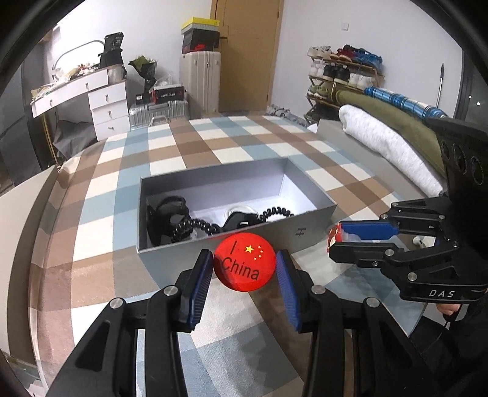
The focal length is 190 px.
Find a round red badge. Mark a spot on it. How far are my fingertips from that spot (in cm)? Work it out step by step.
Where the fingertips would meet: pixel (243, 257), depth ≈ 13.1 cm
Round red badge: pixel (244, 259), depth ≈ 12.0 cm
Forward = object depth − fingertip depth = 12.0 − 13.1 = -1.1 cm
Right of the fingertips ≈ 0.1 cm
Down from the fingertips ≈ -0.2 cm
Straight-line distance = √(forward² + right² + down²) = √((-1.1)² + 0.1² + (-0.2)²) = 1.1 cm
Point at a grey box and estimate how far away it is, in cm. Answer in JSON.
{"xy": [261, 185], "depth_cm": 24.6}
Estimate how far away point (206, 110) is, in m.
1.50
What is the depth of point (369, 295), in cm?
16.1
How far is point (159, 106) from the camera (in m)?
1.12
